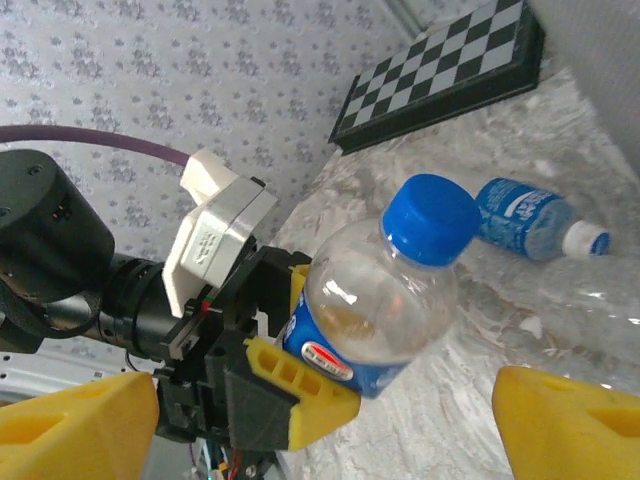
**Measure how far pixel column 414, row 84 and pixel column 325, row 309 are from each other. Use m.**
0.556 metres.

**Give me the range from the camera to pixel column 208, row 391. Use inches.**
7.7 inches.

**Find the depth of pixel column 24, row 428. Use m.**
0.071 metres.

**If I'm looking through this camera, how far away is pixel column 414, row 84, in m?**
0.619 metres.

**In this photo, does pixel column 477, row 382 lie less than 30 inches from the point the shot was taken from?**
Yes.

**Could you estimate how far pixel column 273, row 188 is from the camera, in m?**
0.813 metres.

